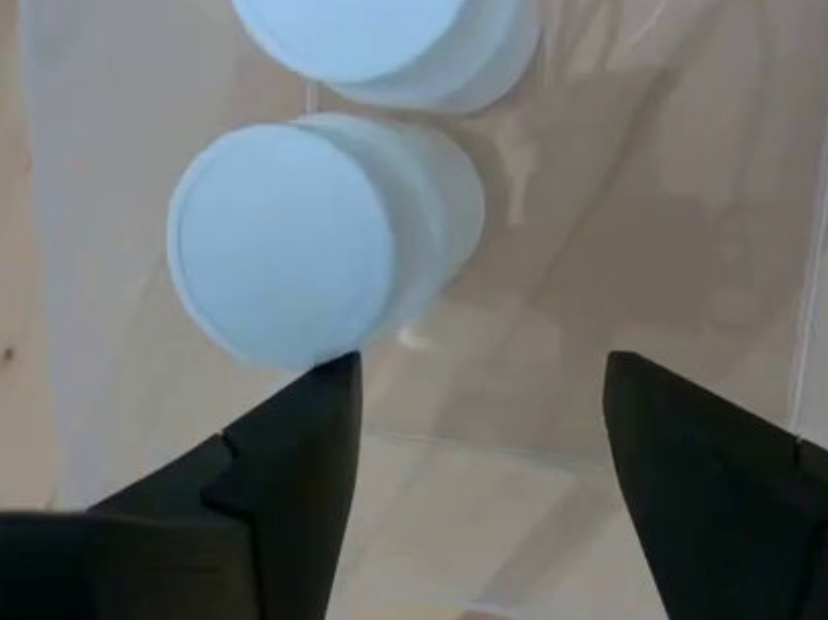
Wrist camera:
<question>how wide would u say the white cap at <280, 217> is</question>
<answer>3.5 centimeters.</answer>
